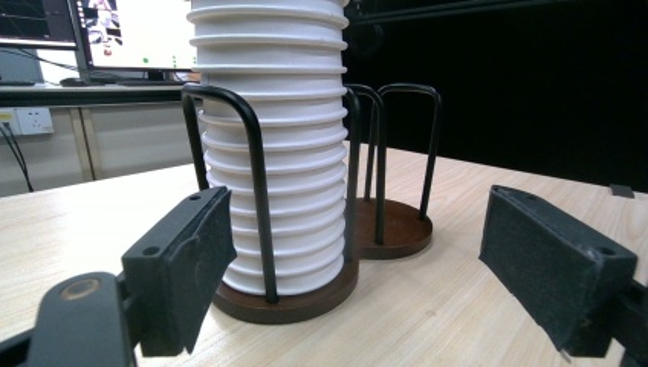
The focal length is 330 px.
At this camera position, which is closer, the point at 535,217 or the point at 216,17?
the point at 535,217

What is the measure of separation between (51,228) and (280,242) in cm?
25.6

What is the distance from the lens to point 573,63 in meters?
0.625

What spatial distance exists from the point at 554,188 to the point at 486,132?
383mm

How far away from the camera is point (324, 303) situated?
0.647 feet

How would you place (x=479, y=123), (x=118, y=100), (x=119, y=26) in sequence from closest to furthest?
(x=479, y=123) → (x=118, y=100) → (x=119, y=26)

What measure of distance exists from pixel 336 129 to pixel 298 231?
61mm

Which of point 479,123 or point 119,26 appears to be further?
point 119,26

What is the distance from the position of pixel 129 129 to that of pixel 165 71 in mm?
491

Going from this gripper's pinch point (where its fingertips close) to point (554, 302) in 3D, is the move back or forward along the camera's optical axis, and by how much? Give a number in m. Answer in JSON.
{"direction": "back", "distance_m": 0.040}

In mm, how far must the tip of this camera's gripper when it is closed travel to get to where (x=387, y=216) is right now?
207

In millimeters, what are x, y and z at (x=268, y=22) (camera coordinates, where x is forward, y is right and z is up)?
(151, -26, 74)

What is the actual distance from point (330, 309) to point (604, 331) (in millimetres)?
152

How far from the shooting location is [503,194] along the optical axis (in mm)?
92

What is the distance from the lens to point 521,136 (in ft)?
2.370

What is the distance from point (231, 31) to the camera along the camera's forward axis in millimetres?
154

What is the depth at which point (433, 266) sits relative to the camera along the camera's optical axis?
0.251 m

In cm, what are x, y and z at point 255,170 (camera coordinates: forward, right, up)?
(15.7, -3.2, 0.6)

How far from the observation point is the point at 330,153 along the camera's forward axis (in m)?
0.186

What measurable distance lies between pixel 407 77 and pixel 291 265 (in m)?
0.880

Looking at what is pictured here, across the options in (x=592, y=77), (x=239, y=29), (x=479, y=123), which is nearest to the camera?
(x=239, y=29)

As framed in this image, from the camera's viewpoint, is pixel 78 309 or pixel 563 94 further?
pixel 563 94

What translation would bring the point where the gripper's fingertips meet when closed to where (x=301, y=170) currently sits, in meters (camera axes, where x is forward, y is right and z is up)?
(0.061, -0.021, 0.015)

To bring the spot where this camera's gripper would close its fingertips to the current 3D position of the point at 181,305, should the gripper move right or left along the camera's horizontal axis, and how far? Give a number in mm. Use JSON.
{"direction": "left", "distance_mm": 38}

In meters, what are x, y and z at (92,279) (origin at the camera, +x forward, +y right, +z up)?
(0.060, -0.043, -0.017)

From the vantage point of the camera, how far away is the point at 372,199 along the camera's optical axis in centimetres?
34.9

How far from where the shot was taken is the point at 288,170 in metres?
0.172
